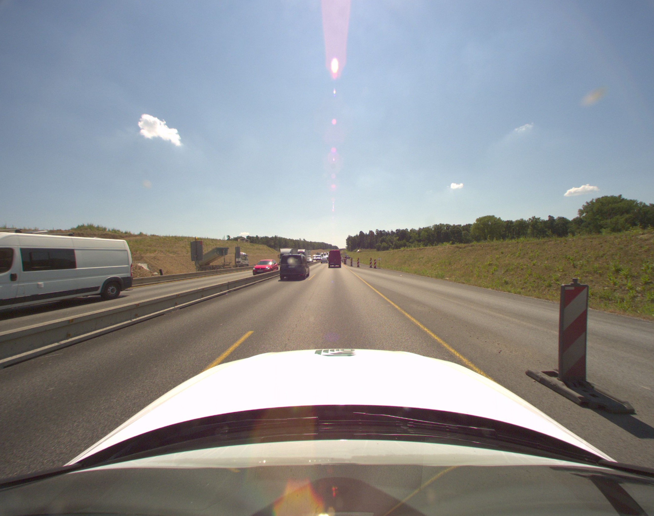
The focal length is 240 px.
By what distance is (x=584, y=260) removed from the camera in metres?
11.6

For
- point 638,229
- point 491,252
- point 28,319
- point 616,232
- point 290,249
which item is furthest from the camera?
point 290,249

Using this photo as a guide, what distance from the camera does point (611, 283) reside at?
9.59 meters

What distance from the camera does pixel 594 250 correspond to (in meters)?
12.0

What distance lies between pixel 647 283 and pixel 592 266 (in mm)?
2414

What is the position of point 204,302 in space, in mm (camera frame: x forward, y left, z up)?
(8621, 4484, -1600)

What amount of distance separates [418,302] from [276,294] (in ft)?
18.8

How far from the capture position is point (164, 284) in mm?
15658

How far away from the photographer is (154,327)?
5411 millimetres

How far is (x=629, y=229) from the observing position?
12328mm

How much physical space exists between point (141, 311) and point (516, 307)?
404 inches

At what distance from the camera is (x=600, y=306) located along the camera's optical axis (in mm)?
7316

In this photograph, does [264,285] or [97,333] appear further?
[264,285]

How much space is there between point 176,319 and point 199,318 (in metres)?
0.56

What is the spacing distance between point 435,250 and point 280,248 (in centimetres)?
3029

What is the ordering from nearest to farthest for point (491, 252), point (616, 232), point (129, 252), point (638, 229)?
point (129, 252), point (638, 229), point (616, 232), point (491, 252)

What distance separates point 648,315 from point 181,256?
7540 centimetres

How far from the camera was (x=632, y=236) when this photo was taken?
37.7 ft

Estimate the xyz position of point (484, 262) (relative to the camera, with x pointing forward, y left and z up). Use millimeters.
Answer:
(18888, -11799, -443)

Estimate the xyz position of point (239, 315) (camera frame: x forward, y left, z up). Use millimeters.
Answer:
(6602, 2481, -1569)

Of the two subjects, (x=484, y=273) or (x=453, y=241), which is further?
(x=453, y=241)

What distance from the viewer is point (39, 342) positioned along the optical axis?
4.02 meters
